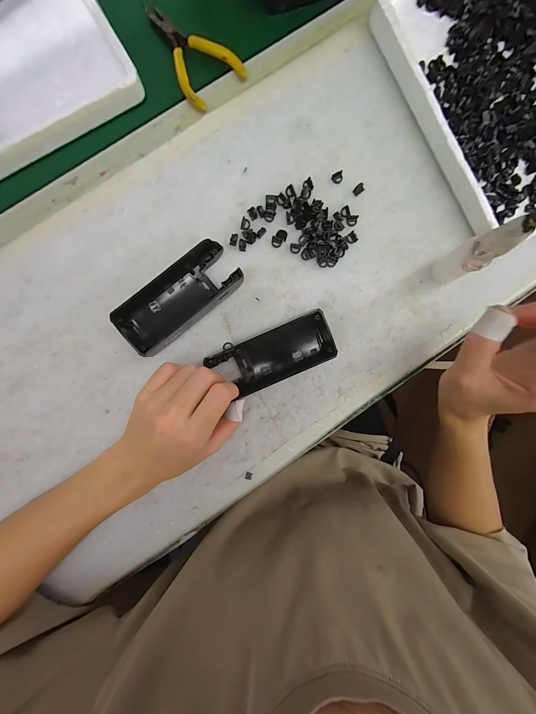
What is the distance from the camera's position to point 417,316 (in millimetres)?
252

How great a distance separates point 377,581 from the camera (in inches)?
7.53

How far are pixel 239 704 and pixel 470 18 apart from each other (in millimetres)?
532

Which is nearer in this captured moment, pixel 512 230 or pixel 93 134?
pixel 512 230

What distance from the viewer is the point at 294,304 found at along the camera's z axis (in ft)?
0.792

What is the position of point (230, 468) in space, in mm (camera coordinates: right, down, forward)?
(-34, 103, 239)

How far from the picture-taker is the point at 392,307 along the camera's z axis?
0.250 m

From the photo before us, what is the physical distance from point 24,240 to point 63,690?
1.097ft

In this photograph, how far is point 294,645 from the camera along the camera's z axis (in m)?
0.159

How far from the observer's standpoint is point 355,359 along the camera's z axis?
244 millimetres

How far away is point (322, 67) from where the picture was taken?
239mm

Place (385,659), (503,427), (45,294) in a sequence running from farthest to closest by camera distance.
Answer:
(503,427) → (45,294) → (385,659)

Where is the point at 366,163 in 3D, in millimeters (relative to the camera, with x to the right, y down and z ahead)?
(94, -184, 245)

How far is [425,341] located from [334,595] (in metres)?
0.224

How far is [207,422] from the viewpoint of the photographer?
0.606 ft

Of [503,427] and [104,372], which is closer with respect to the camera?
[104,372]

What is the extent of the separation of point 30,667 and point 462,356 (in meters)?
0.377

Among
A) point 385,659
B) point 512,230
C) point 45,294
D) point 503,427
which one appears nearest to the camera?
point 385,659

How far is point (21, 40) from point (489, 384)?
0.475 metres

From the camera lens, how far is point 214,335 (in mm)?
241

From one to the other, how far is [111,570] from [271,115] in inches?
17.51

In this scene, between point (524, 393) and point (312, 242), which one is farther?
point (312, 242)

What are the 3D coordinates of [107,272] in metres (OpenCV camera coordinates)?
(-0.143, -0.075, 0.230)
